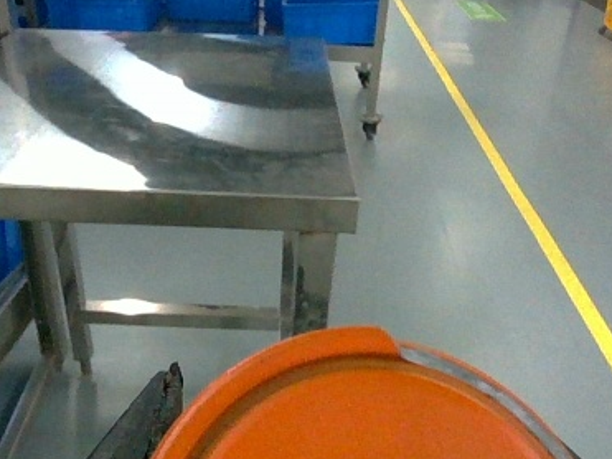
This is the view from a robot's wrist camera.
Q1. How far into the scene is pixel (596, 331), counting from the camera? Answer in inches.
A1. From the viewpoint of this photo, pixel (596, 331) is 71.9 inches away.

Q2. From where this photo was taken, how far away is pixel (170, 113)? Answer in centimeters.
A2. Pixel (170, 113) sits 82.5 centimeters from the camera.

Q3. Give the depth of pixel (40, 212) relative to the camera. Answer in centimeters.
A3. The camera is separated from pixel (40, 212) by 63.1 centimeters.

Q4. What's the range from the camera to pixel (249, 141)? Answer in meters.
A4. Pixel (249, 141) has a depth from the camera of 0.756 meters.

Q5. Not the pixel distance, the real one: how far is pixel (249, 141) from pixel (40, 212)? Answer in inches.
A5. The vector from pixel (249, 141) to pixel (40, 212) has a length of 9.7 inches.

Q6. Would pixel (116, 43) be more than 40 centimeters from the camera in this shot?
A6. Yes.

